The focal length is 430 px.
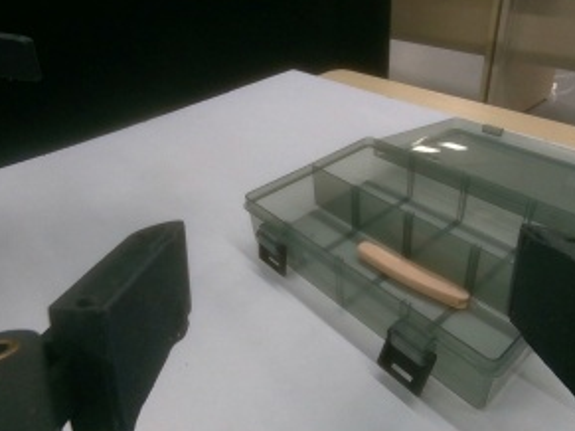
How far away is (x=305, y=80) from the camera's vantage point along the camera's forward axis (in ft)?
2.019

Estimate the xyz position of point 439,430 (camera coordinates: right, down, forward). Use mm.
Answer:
(71, 100, 195)

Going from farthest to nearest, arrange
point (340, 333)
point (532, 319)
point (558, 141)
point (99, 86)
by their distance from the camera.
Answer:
point (99, 86)
point (558, 141)
point (340, 333)
point (532, 319)

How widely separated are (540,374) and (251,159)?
1.030 feet

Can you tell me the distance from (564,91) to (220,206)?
6.927ft

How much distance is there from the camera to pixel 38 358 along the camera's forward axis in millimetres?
61

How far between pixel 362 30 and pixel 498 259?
1.383 m

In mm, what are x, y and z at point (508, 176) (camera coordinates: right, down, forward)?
(188, -33, 354)

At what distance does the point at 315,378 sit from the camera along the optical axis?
0.226m

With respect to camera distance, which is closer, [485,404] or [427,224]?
[485,404]

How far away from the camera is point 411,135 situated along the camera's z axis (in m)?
0.399

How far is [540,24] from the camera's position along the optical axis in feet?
4.182

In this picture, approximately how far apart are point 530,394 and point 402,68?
89.14 inches

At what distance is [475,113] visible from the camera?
521 mm

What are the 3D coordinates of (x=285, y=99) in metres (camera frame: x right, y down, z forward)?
(-0.002, -0.151, 0.561)

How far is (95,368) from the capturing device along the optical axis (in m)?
0.066

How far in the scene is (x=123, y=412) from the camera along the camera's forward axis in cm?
6.9

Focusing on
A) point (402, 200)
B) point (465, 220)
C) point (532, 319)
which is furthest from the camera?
point (402, 200)

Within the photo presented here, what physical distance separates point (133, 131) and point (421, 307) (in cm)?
41.3

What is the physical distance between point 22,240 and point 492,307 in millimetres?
362

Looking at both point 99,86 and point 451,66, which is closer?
point 99,86

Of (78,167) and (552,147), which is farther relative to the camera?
(78,167)

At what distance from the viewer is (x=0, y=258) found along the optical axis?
0.348 meters
